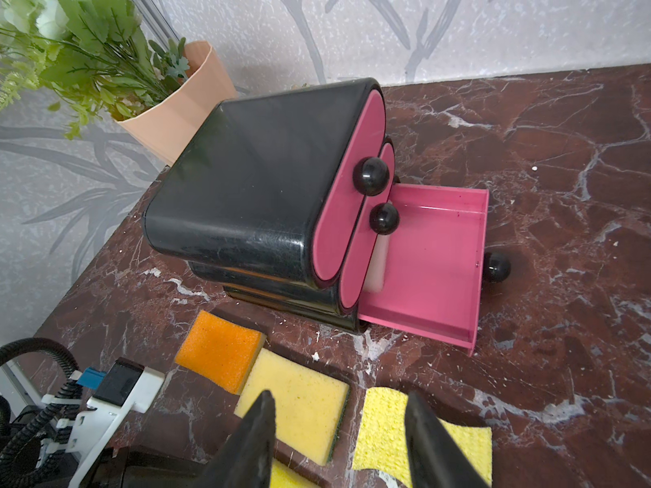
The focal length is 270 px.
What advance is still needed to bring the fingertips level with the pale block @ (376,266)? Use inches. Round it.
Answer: 8 in
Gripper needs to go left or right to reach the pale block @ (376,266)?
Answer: Right
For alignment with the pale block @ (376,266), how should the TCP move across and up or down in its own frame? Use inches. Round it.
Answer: 2 in right; 3 in down
